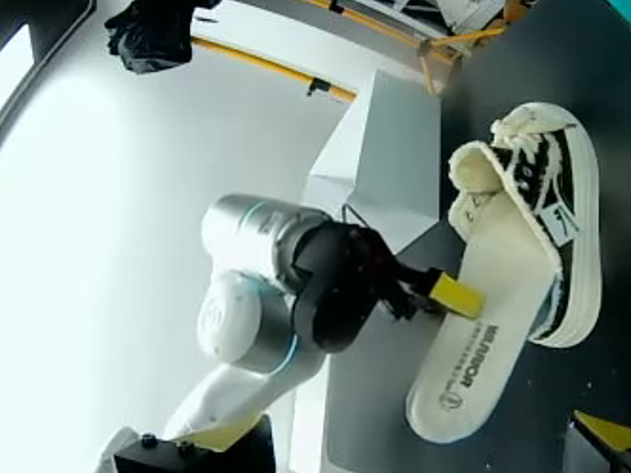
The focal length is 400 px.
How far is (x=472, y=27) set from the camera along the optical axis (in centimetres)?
218.8

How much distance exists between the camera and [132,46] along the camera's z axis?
4.594 ft

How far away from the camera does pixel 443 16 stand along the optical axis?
7.494 ft

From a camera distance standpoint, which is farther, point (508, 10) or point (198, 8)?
point (198, 8)

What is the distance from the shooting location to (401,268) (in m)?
0.34

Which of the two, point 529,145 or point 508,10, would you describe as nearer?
point 529,145

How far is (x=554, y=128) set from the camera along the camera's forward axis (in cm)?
31.5

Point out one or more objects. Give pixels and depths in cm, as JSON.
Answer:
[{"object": "shoe", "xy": [535, 200], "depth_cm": 28.5}]

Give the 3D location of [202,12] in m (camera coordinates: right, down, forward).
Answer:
(-0.755, -1.323, 2.070)

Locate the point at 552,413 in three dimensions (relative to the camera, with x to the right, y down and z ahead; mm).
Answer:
(195, 150, 272)

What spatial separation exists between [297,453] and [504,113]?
54.81 inches

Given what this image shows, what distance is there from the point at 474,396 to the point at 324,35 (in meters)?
2.38

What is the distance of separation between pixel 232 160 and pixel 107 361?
1.06 m

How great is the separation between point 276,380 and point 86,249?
146.6cm

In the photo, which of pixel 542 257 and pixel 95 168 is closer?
pixel 542 257

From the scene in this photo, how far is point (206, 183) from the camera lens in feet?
5.96

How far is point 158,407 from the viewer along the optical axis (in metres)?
1.42

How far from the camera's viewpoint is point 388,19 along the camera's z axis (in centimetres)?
227.4
